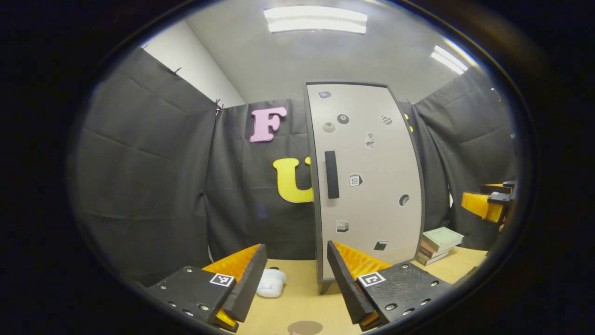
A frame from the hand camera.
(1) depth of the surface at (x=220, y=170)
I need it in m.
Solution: 0.785m
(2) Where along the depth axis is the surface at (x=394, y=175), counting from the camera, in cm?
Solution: 38.2cm
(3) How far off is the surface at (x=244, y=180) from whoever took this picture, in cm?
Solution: 76.8cm
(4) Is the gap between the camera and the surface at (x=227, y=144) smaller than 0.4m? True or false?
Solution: False
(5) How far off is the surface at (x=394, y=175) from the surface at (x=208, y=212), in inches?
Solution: 38.1in
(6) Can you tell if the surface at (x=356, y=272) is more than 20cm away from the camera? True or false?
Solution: False
